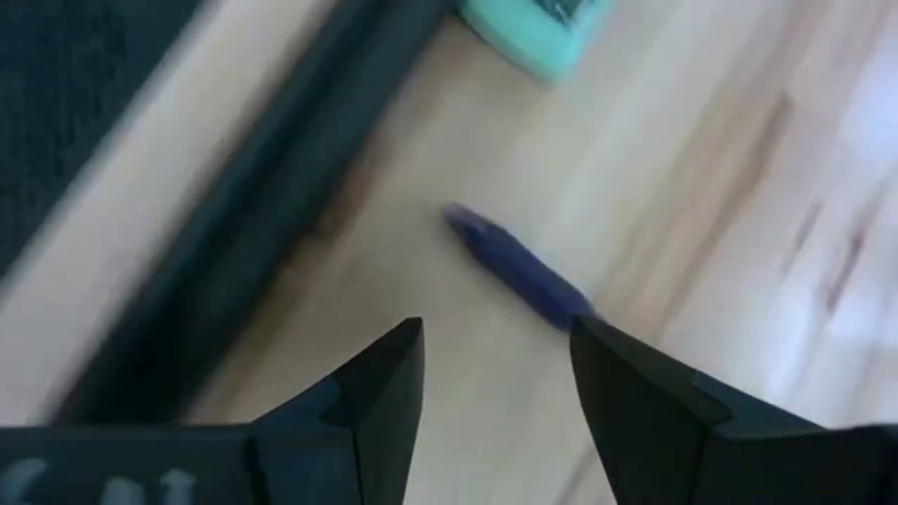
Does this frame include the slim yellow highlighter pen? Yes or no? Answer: No.
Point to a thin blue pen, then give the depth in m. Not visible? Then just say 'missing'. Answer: (x=522, y=271), 0.103 m
